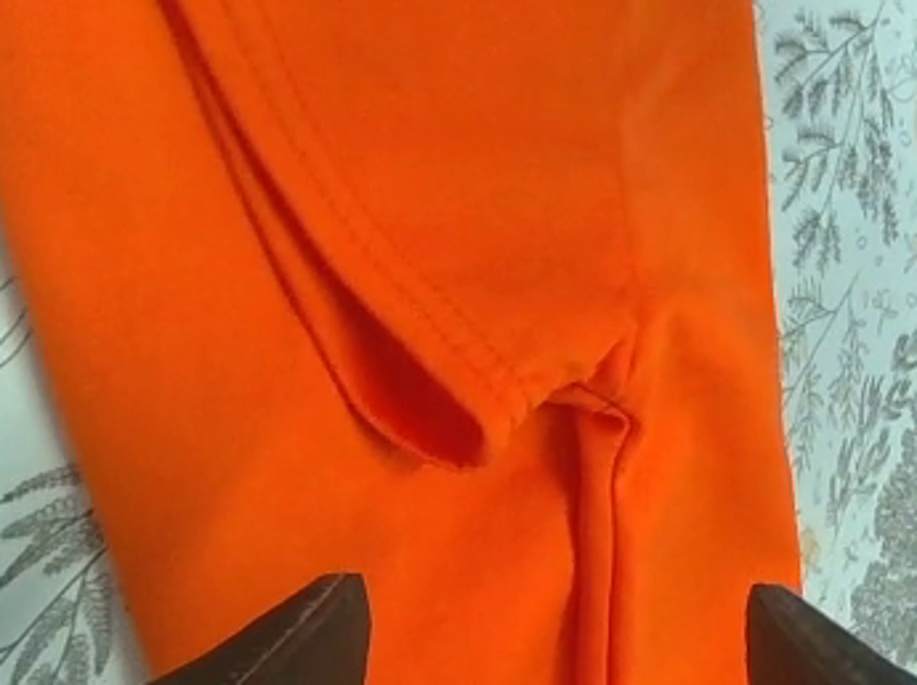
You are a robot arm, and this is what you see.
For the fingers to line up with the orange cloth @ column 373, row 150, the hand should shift 0.036 m to the left.
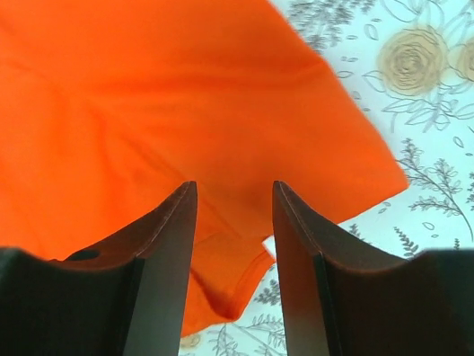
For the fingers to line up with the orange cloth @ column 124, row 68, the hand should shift 0.064 m to the left.
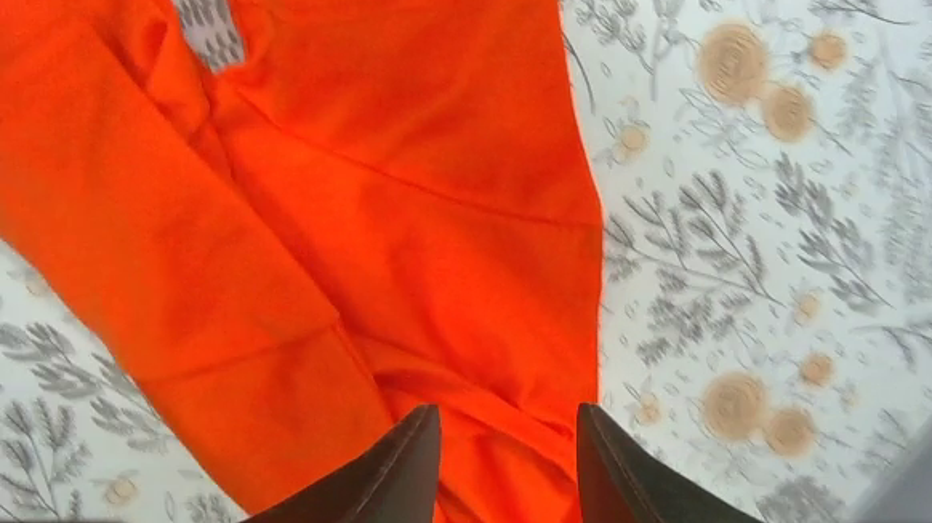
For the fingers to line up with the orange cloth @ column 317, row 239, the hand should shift 0.082 m to the left.
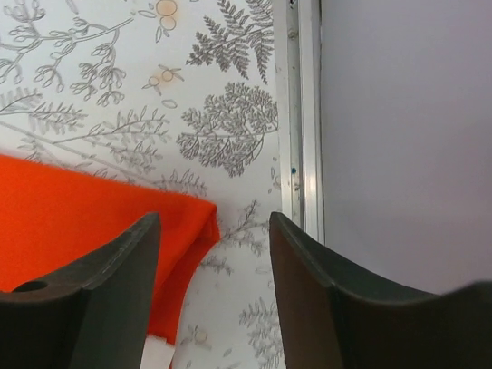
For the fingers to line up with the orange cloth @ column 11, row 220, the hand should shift 0.114 m to the left.
